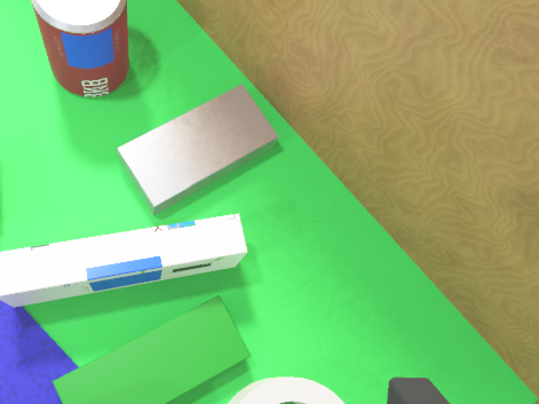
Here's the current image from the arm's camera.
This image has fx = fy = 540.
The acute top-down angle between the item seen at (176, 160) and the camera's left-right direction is 35 deg.
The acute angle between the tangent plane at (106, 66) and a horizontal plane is 90 deg.
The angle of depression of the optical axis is 68 deg.
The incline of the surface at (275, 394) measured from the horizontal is 0 deg.
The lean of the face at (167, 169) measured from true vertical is 90 deg.
